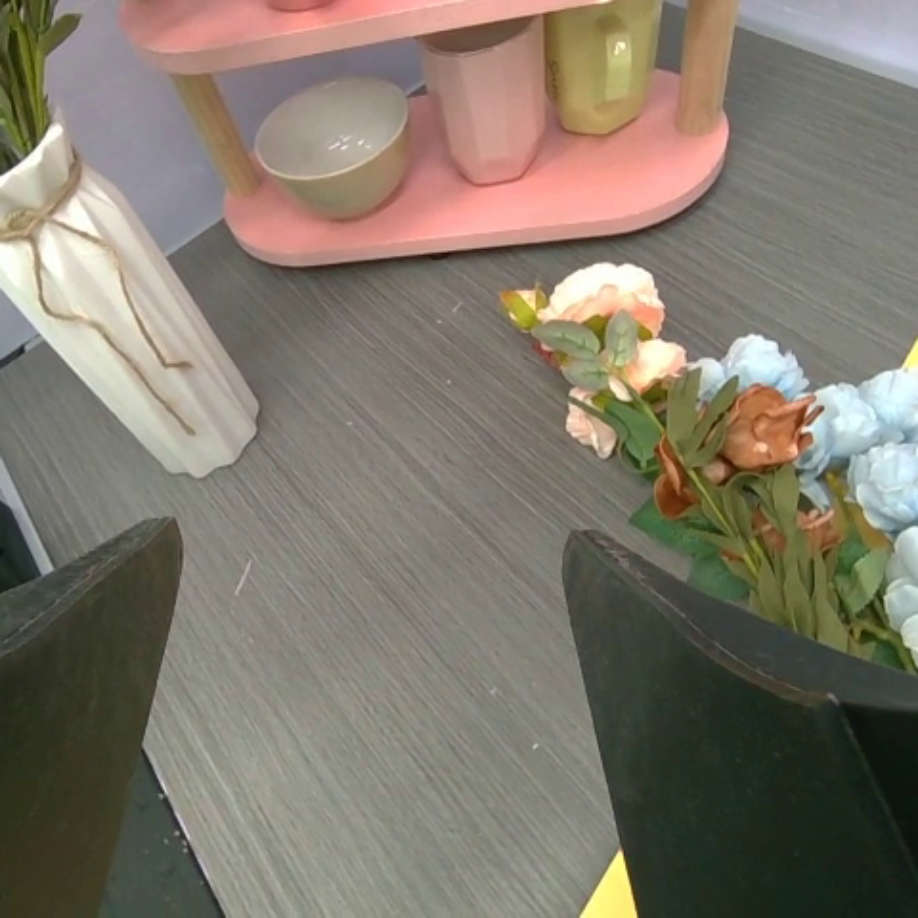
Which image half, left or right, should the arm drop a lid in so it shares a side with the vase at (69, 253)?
left
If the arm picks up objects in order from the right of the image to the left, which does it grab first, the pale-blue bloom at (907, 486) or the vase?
the pale-blue bloom
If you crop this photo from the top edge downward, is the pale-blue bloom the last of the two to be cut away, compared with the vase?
yes
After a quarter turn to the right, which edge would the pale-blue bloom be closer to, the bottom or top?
bottom
